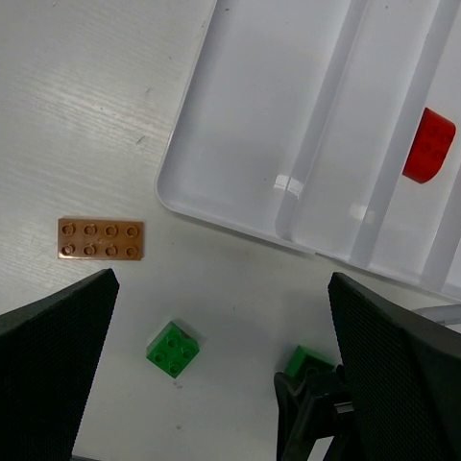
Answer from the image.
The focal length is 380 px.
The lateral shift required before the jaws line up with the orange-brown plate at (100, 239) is 10.2 centimeters left.
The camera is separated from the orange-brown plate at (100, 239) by 29.6 centimeters.
